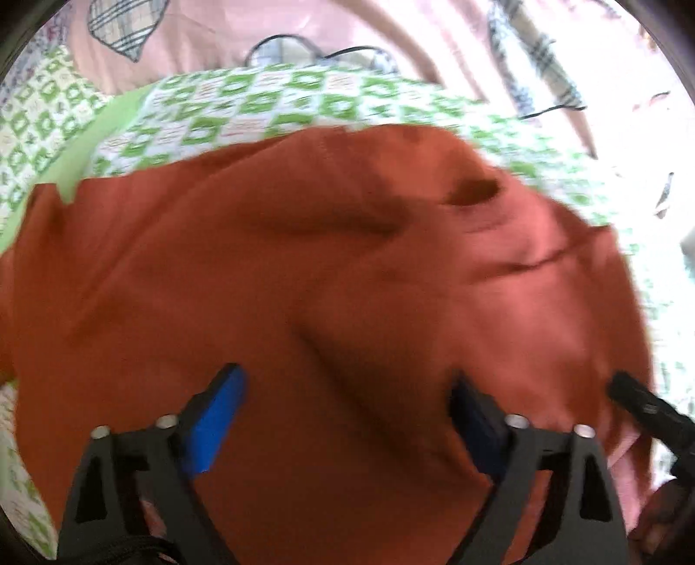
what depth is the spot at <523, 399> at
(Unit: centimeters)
12.4
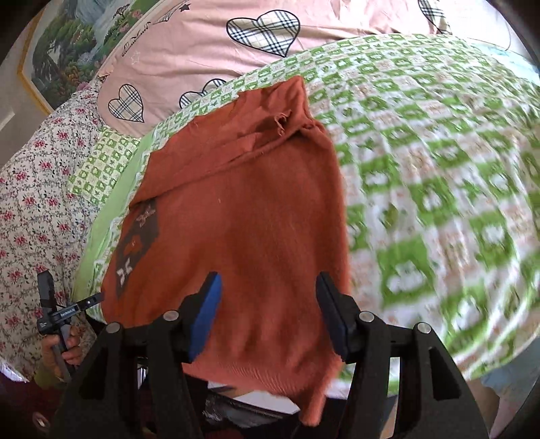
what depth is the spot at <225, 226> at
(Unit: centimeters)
24.9
